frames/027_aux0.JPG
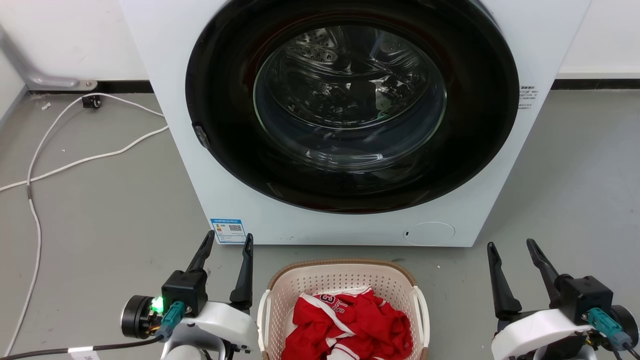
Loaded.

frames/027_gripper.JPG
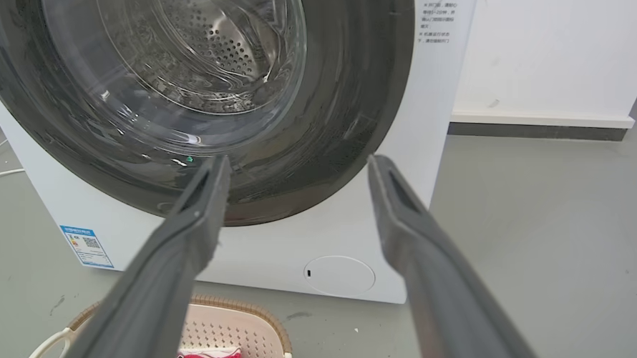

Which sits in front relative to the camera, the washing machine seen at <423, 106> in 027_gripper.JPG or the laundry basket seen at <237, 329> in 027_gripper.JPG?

the washing machine

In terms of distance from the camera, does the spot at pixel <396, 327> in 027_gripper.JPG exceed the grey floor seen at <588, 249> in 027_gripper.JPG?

no

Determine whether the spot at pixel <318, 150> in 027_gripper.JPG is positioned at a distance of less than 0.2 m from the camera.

no

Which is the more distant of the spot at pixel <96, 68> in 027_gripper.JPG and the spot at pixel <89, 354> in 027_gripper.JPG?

the spot at pixel <96, 68> in 027_gripper.JPG

